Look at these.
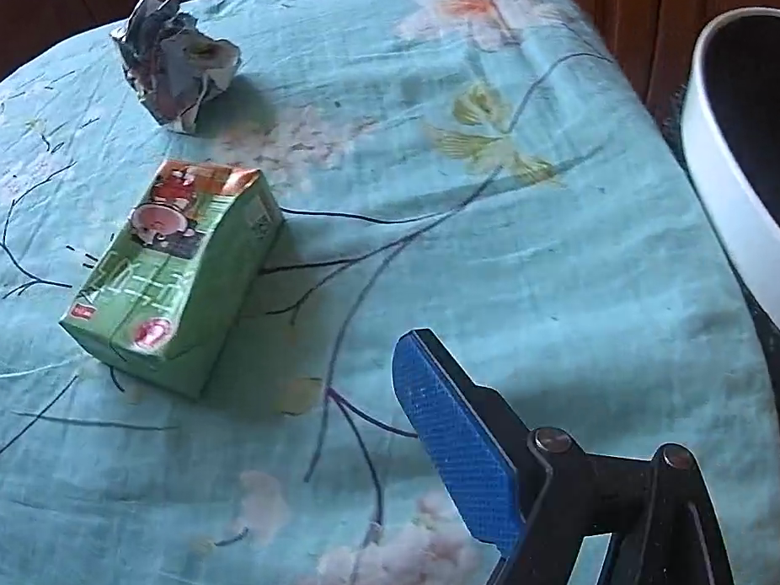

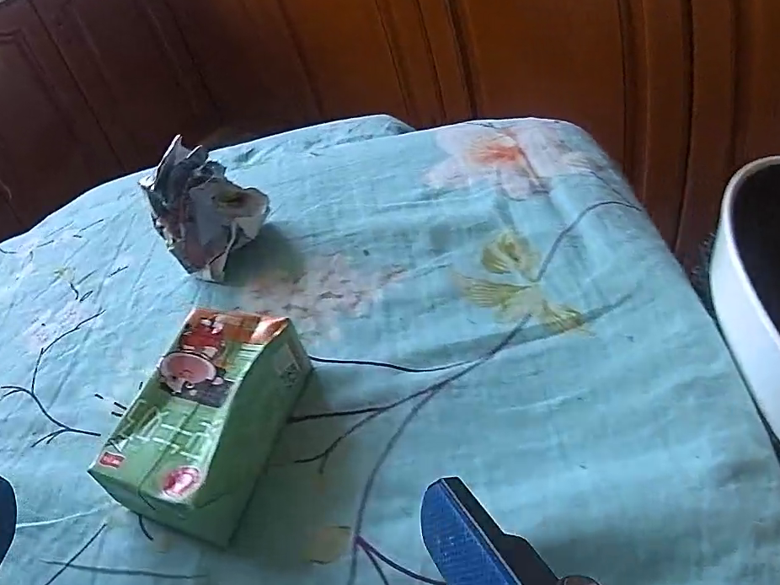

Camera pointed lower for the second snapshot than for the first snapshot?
No.
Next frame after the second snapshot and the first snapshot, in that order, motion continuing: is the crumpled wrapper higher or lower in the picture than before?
Higher.
